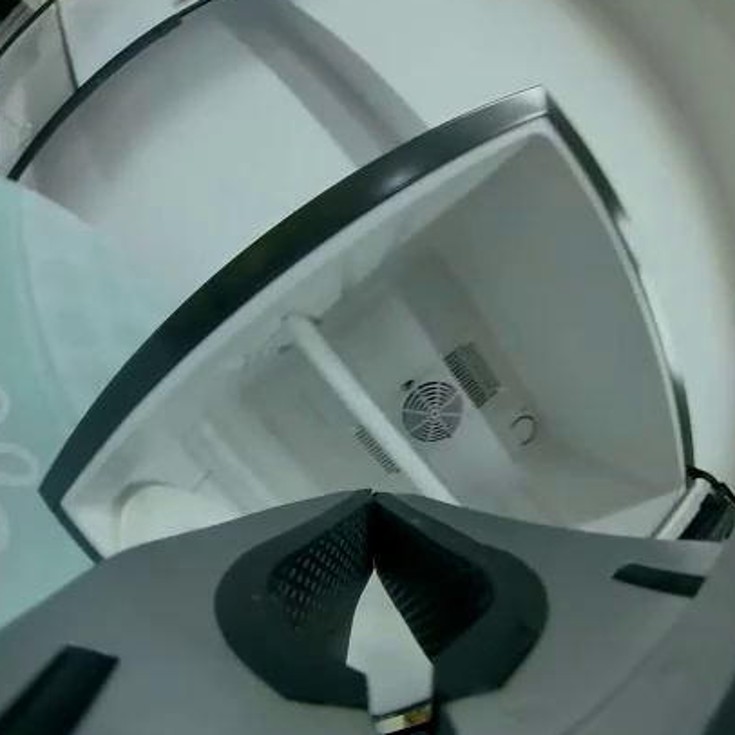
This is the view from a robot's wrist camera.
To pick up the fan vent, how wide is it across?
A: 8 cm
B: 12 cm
A
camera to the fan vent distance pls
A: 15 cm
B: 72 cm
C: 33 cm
C
